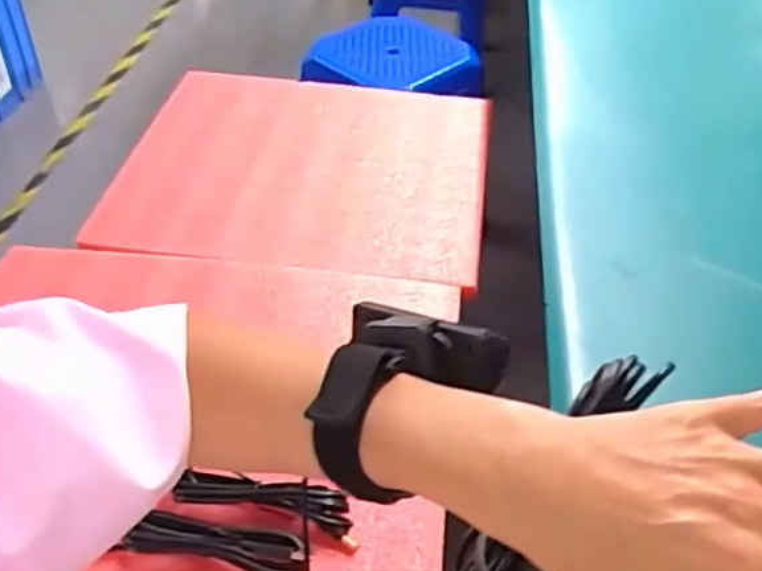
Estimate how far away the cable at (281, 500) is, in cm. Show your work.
Endpoints: (182, 477), (353, 525)
Actual size ≈ 14.1 cm
Apparent size = √((353 − 182)² + (525 − 477)²) = 178 px
Focal length ≈ 760 px
Depth = focal length × actual size ÷ apparent size = 760 × 14.1 ÷ 178 = 60.2 cm
